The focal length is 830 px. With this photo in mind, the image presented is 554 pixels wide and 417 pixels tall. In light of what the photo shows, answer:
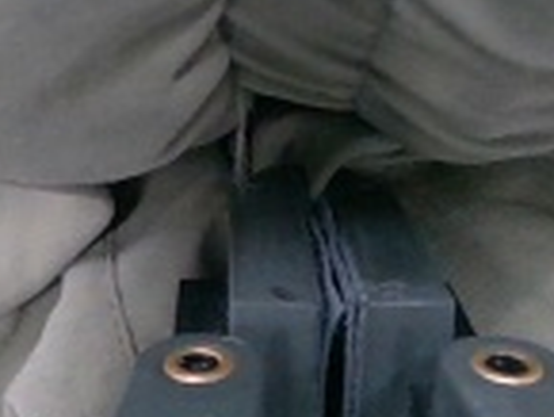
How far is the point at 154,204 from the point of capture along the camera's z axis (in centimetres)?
11.5

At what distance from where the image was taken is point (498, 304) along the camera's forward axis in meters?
0.128

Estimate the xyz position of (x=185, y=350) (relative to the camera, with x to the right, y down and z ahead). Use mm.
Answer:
(-9, 13, 77)

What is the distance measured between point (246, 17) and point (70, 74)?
1.9 cm

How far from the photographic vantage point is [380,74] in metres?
0.089

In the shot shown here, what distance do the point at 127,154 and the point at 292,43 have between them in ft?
0.076

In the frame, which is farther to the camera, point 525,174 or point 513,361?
point 525,174

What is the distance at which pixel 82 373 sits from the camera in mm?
112

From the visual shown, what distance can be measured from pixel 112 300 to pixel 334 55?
1.84 inches

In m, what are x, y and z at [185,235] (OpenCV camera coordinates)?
(-0.013, 0.004, 0.115)

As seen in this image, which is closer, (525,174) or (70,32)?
(70,32)

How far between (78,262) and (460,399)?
0.061m

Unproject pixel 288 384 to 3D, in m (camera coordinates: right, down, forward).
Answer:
(0.001, 0.018, 0.085)

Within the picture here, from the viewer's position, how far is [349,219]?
100 millimetres

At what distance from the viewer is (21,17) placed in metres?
0.075

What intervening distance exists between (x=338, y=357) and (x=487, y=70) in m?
0.034

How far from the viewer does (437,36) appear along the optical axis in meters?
0.081

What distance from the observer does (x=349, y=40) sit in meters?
0.085

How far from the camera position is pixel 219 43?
0.089 metres

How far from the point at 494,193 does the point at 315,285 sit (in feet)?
0.169
